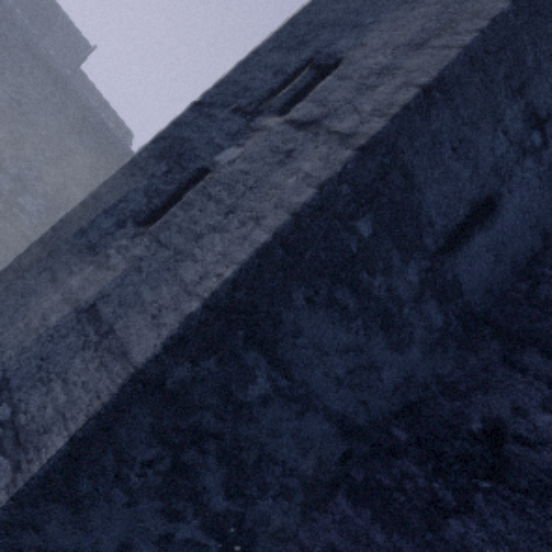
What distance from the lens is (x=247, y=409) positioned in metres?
4.65

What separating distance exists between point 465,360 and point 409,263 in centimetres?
129

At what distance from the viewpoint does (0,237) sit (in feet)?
73.6

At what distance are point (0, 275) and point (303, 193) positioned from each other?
3.88m

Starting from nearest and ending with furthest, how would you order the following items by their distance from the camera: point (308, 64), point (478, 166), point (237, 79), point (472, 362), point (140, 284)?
point (140, 284) < point (478, 166) < point (472, 362) < point (308, 64) < point (237, 79)

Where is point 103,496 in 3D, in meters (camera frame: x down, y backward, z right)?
(1.54, -4.18, -1.21)

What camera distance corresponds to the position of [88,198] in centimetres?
674

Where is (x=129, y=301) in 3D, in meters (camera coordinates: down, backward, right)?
(0.20, -4.71, -1.17)

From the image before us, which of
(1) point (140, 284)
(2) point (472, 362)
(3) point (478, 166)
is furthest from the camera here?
(2) point (472, 362)

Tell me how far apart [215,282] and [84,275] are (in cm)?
177

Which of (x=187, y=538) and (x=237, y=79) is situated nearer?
(x=187, y=538)

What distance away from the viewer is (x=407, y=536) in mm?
4892

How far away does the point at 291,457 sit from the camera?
16.7 feet

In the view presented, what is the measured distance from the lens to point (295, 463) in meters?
5.13

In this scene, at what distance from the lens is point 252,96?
6.30m

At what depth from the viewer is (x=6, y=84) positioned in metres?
24.0

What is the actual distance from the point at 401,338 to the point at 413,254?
0.79m

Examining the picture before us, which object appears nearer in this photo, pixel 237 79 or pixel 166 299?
pixel 166 299

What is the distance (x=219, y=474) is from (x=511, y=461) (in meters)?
2.35

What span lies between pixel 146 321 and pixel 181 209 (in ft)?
4.38

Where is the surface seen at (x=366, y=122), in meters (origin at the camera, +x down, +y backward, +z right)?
(-1.22, -4.71, 0.71)

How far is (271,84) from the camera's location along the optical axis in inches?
246

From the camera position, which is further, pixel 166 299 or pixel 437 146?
pixel 437 146
